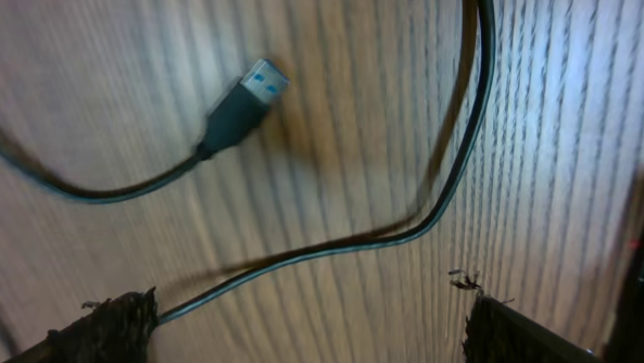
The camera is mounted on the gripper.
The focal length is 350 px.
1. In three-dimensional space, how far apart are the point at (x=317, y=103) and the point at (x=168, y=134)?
roughly 6.2 centimeters
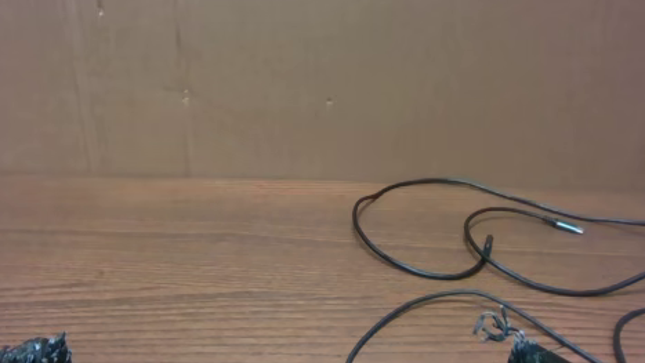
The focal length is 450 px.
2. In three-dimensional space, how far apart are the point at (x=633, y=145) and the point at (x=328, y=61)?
roughly 41.8 centimeters
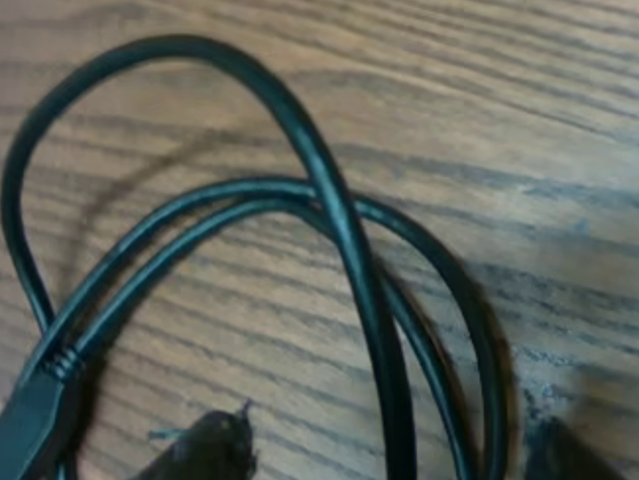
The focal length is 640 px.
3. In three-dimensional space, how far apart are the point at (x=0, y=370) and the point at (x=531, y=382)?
roughly 14.8 centimeters
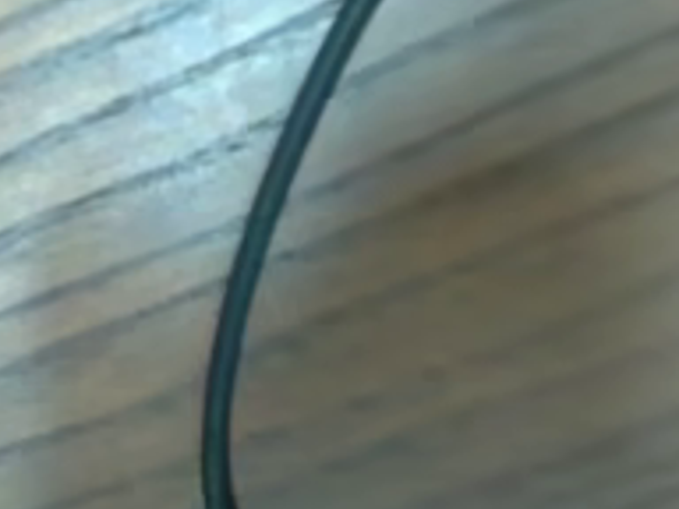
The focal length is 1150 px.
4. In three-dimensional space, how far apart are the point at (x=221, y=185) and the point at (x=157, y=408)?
roughly 3.4 centimeters
